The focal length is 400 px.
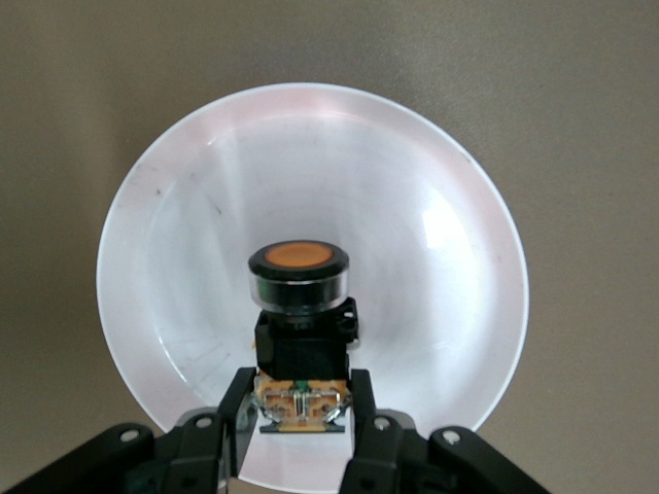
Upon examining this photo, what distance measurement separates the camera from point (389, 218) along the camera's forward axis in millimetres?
175

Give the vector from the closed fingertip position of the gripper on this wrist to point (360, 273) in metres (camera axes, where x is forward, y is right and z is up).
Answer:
(0.018, 0.024, 0.049)

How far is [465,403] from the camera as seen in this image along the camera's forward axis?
0.181m

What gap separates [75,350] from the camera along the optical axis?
0.679ft

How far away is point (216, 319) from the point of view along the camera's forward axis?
0.192m

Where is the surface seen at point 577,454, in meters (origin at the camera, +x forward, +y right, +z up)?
(0.197, 0.122, -0.103)

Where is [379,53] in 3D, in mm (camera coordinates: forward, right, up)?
(163, 20, 81)

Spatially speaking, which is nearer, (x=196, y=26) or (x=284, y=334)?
(x=284, y=334)

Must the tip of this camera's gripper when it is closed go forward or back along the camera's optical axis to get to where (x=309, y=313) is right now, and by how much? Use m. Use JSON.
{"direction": "back", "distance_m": 0.021}

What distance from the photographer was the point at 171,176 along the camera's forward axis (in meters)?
0.175

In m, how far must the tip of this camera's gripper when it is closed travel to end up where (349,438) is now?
0.049

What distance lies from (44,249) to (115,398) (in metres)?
0.086

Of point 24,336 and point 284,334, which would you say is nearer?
point 284,334

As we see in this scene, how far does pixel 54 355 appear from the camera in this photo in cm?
20.9

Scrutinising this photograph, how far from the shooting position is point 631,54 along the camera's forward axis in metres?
0.156

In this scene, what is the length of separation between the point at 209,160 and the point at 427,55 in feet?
0.333

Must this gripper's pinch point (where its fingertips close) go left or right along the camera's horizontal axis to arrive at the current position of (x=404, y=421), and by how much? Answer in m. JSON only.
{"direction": "right", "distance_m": 0.034}

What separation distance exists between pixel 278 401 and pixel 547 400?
134mm

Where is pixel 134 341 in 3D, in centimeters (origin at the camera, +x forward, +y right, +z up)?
(18.9, -9.4, -4.4)

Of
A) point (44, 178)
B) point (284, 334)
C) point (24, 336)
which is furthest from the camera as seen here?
point (24, 336)

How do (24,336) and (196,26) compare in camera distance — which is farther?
(24,336)

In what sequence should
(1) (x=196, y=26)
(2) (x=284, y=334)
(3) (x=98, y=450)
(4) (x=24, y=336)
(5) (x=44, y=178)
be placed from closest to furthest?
(3) (x=98, y=450), (2) (x=284, y=334), (1) (x=196, y=26), (5) (x=44, y=178), (4) (x=24, y=336)

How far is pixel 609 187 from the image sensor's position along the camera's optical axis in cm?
16.8

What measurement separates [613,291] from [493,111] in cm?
9.8

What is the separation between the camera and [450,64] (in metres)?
0.162

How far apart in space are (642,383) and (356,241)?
151mm
